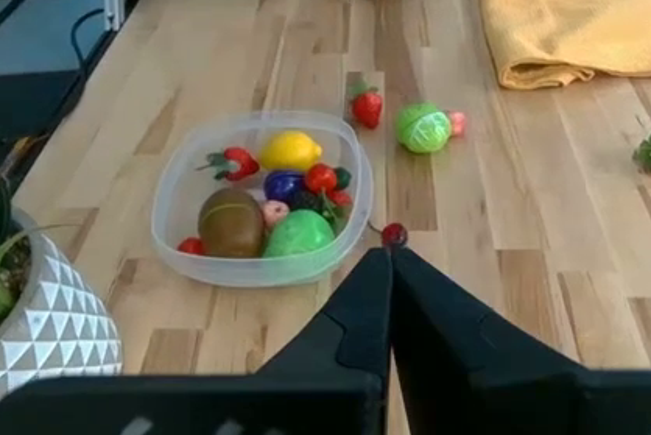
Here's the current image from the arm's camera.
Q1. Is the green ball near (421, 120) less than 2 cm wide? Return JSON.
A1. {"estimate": false}

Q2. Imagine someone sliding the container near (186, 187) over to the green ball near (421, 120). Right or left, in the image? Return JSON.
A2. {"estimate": "right"}

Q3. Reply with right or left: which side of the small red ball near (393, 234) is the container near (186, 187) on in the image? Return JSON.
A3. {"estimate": "left"}

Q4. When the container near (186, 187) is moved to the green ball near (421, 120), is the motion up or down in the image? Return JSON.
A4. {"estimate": "up"}

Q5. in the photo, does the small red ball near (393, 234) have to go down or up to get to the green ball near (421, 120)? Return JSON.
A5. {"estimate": "up"}

